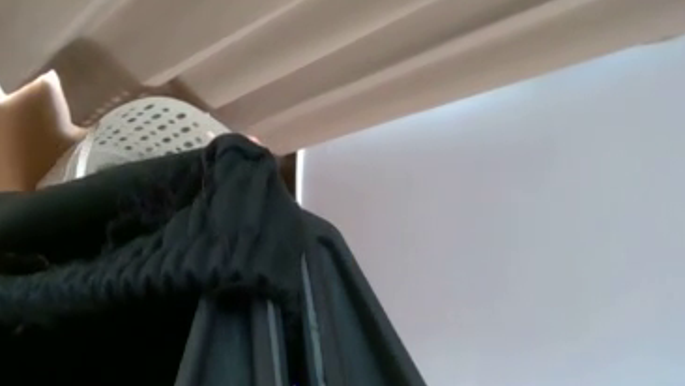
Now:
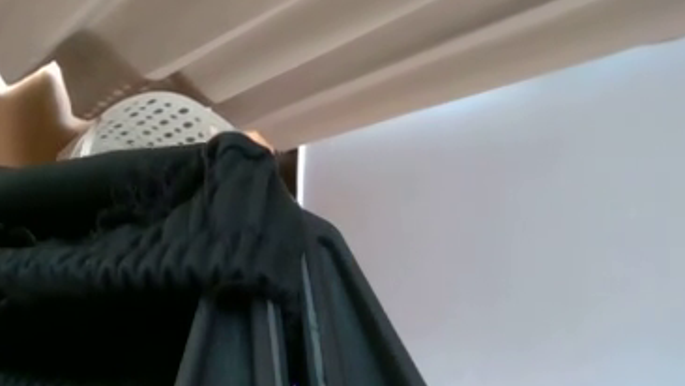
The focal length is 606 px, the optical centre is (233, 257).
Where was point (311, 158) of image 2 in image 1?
[309, 163]
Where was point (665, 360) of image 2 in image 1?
[663, 361]
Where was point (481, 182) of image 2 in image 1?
[479, 185]
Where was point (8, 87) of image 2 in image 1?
[7, 95]
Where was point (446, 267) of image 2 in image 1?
[444, 269]
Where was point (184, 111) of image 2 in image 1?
[182, 116]
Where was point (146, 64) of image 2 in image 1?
[145, 71]
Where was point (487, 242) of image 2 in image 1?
[485, 244]
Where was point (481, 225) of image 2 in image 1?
[479, 228]
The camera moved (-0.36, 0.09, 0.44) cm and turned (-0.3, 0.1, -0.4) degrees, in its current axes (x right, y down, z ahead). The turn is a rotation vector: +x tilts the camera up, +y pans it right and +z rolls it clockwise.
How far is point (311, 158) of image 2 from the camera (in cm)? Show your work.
Same point in image 1: (309, 163)
Lens distortion: small
Corrected for the turn = (309, 163) rotated by (0.3, -0.1, 0.4) degrees = (309, 160)
Shift in x = 309 - 311 = -2 px, too small to triangulate
Depth: about 159.1 cm
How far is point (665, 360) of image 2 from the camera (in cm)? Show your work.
Same point in image 1: (663, 361)
Lens distortion: small
Corrected for the turn = (663, 361) rotated by (0.3, -0.1, 0.4) degrees = (660, 361)
Shift in x = 660 - 665 = -5 px, too small to triangulate
Depth: about 102.7 cm
